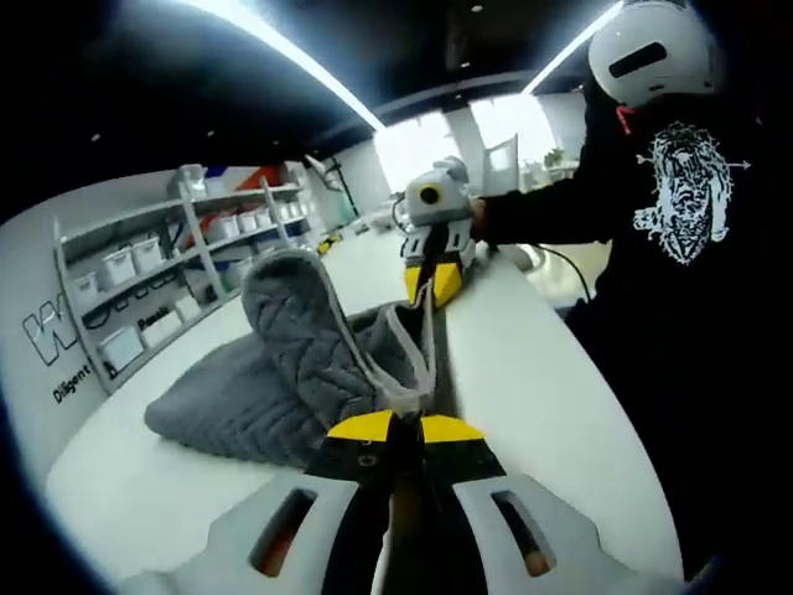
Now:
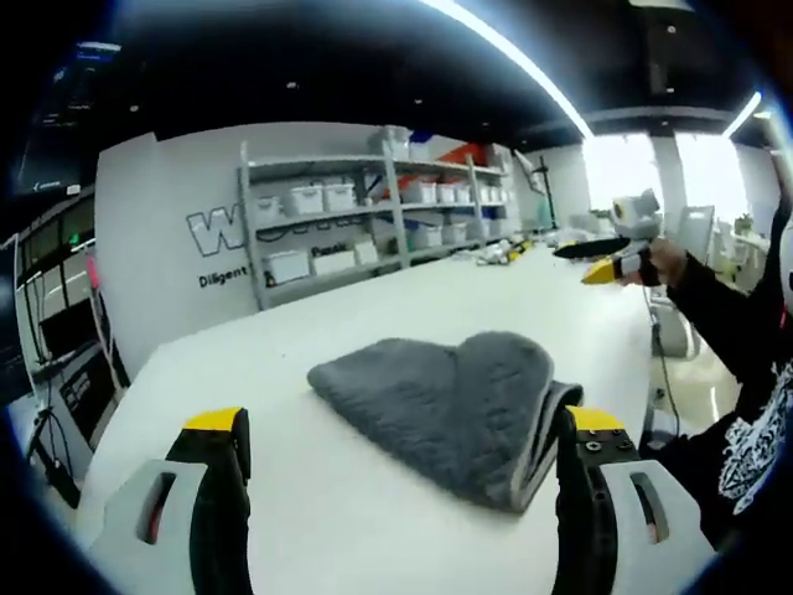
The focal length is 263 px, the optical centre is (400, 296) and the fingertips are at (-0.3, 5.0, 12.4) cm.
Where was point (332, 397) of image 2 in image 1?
[172, 429]
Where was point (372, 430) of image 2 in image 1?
[217, 438]
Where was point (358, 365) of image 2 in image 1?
[187, 384]
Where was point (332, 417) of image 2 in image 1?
[186, 453]
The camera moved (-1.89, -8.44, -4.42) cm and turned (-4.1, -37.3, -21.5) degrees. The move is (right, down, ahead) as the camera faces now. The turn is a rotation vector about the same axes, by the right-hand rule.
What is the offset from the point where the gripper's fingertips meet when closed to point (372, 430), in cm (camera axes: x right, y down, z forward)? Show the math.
Same point in image 1: (217, 438)
Lens distortion: too large to triangulate
Depth ≈ 25.2 cm
Right of the camera ≈ -3.0 cm
Down from the camera ≈ 14.2 cm
Offset = (right, down, depth) − fingertips = (-3.0, 14.2, 25.2) − (-0.3, 5.0, 12.4) = (-2.7, 9.2, 12.8) cm
Would closing now pinch that exact spot? no
